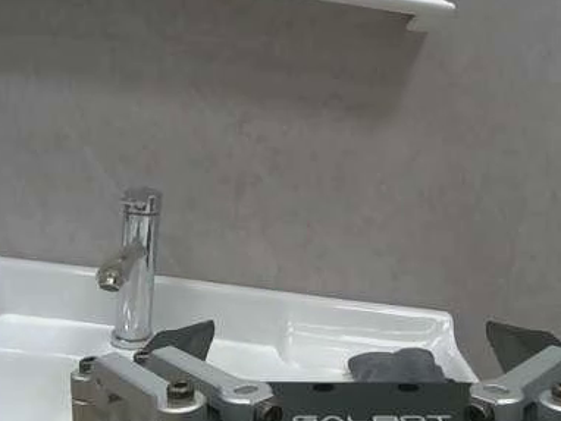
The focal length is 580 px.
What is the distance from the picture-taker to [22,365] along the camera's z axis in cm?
65.5

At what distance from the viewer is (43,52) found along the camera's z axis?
72.9 cm

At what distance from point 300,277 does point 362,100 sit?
0.808ft

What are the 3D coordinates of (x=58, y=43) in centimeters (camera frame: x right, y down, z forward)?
(-27.6, -20.9, 72.7)

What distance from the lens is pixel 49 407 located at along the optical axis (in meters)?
0.650

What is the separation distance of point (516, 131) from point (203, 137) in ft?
1.335

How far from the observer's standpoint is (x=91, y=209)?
755mm

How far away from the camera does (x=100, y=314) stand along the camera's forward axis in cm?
74.3

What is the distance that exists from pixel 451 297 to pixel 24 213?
57.1 cm

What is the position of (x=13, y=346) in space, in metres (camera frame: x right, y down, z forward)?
(-0.301, 0.155, 0.671)

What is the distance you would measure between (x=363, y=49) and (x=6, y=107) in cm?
45.6

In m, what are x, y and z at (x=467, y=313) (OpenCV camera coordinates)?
(0.255, 0.140, 0.762)

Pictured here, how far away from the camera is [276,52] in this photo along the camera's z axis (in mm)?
721

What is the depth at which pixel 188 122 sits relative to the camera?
28.98 inches

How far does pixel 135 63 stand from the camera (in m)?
0.728

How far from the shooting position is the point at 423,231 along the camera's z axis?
748 mm

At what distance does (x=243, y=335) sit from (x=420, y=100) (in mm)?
379

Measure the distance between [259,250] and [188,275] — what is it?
98 millimetres
